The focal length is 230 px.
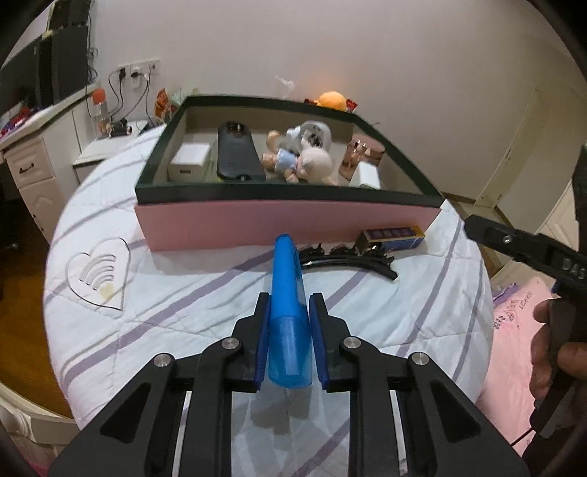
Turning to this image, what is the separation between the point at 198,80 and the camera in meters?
0.86

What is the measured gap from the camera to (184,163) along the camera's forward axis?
0.644ft

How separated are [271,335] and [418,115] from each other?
177.1cm

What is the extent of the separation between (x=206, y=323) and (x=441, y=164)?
226.6 cm

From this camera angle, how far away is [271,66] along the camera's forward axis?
89.4 centimetres

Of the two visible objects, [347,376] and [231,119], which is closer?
[347,376]

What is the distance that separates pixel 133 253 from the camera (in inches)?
5.76

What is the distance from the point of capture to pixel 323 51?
0.87 meters

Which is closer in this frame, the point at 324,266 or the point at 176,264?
the point at 176,264

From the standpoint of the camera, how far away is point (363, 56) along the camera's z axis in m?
0.90

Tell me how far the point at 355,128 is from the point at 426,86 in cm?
141.7

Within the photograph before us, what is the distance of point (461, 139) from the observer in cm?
146.3

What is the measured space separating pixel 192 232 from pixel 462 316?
0.841 feet

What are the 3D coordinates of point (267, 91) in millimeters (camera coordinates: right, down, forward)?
(-111, -791, 1000)

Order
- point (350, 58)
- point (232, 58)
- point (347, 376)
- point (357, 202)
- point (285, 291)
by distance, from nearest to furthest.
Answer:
point (347, 376) → point (285, 291) → point (357, 202) → point (232, 58) → point (350, 58)

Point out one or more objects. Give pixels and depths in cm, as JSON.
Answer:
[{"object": "long blue plastic case", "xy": [287, 294], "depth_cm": 11.5}, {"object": "black hair clip", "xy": [352, 261], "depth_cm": 18.4}, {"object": "pink box", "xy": [286, 228], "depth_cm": 17.3}]

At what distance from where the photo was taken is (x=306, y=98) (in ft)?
3.52

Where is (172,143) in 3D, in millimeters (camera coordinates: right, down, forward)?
(-125, -106, 205)
